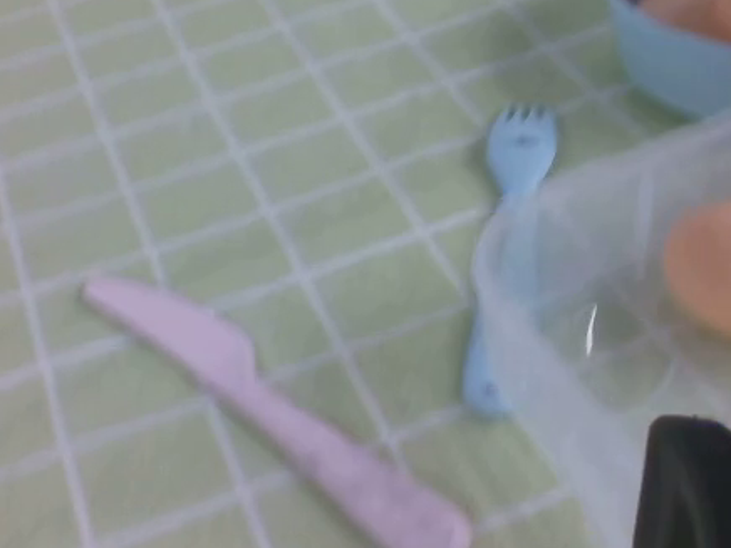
Query: Guess how far the egg box wall located at (560, 317) is from the lens. Use cm. Digits only.
Result: 34.0
Query: point (711, 134) vs point (552, 94), which is further away
Result: point (552, 94)
Query: Could you figure out which of point (443, 265) and point (86, 498) is farther away?
Result: point (443, 265)
Query: From where this photo was taken, how far away is point (27, 533)? Use cm. Digits only.
Result: 31.5
Query: depth of point (438, 309)
Use cm. Digits only.
Result: 35.8
